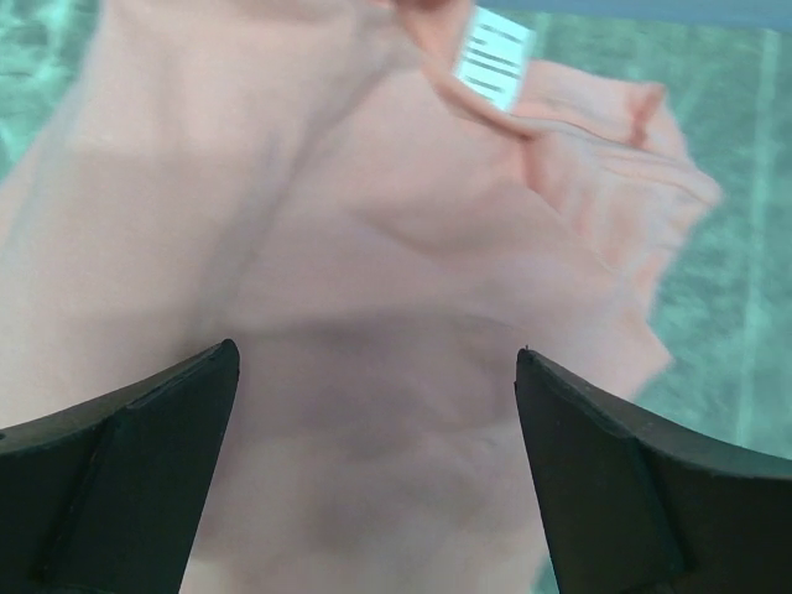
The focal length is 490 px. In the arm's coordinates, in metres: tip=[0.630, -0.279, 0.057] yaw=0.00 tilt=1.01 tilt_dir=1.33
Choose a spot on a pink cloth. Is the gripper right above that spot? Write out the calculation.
Pink cloth: pixel (373, 248)
Where the gripper would land: (351, 355)
Error right in the picture ≈ 0.007 m
Error up in the picture ≈ 0.039 m
Picture right, in the arm's axes = (cos(yaw), sin(yaw)) = (cos(0.00), sin(0.00)) = (1.000, 0.000)
Picture up, in the arm's axes = (-sin(yaw), cos(yaw)) = (0.000, 1.000)
Move = error right × picture right + error up × picture up = 0.007 × (1.000, 0.000) + 0.039 × (0.000, 1.000) = (0.007, 0.039) m
New position = tip + move = (0.630, -0.279) + (0.007, 0.039) = (0.637, -0.240) m
Distance to move = √(0.007² + 0.039²) = 0.040 m
Lined up (within 0.02 m)? 0.040 ≥ 0.02, so no
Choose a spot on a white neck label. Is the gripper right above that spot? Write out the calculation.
White neck label: pixel (495, 56)
Where the gripper would land: (351, 355)
Error right in the picture ≈ 0.054 m
Error up in the picture ≈ 0.119 m
Picture right, in the arm's axes = (cos(yaw), sin(yaw)) = (cos(0.00), sin(0.00)) = (1.000, 0.000)
Picture up, in the arm's axes = (-sin(yaw), cos(yaw)) = (0.000, 1.000)
Move = error right × picture right + error up × picture up = 0.054 × (1.000, 0.000) + 0.119 × (0.000, 1.000) = (0.054, 0.119) m
New position = tip + move = (0.630, -0.279) + (0.054, 0.119) = (0.684, -0.160) m
Distance to move = √(0.054² + 0.119²) = 0.131 m
Lined up (within 0.02 m)? 0.131 ≥ 0.02, so no
